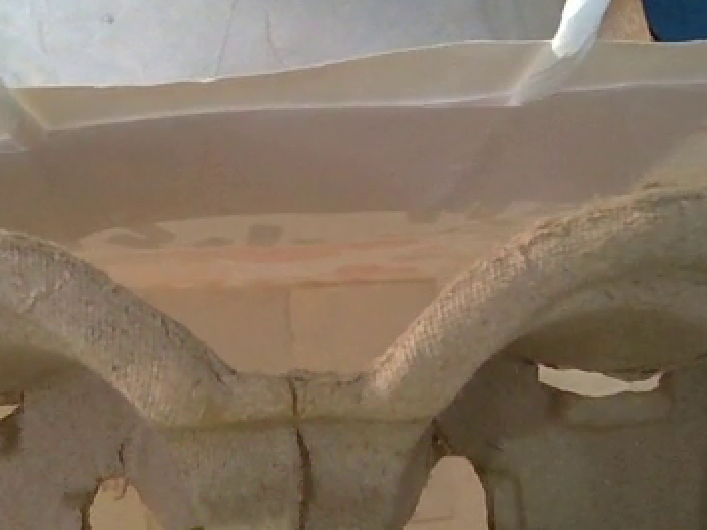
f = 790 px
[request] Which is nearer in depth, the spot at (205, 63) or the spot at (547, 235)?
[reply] spot at (547, 235)
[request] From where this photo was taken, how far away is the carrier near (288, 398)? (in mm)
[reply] 77
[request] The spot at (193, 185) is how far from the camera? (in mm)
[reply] 226
